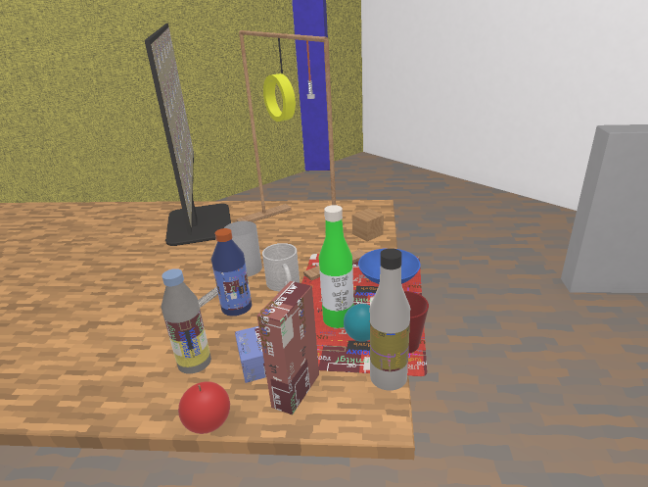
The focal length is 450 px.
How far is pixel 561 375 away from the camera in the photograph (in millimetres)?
1836

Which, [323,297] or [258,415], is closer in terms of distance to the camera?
[258,415]

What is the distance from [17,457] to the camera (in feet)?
5.470

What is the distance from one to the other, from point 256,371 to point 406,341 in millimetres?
249

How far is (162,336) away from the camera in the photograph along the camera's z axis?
2.826ft

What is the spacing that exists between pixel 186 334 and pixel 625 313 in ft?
7.272

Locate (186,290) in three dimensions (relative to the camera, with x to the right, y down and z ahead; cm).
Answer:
(-21.5, 7.4, 72.0)

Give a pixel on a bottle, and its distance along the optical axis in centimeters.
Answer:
[390, 325], 64.9 centimeters

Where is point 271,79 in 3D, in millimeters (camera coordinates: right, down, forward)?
(-112, -349, 977)

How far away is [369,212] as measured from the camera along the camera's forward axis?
1.161m

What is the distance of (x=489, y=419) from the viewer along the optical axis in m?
1.671

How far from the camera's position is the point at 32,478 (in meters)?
1.587

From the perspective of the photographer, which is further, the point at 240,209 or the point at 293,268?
the point at 240,209

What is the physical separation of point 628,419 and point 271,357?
162.7cm

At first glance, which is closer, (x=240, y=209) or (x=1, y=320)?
(x=1, y=320)

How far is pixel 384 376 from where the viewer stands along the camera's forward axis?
699 millimetres

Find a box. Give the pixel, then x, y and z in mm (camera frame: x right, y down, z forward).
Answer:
(251,354), at (-117, 177, 733)

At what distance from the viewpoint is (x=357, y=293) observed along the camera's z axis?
37.24 inches

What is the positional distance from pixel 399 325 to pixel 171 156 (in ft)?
1.785
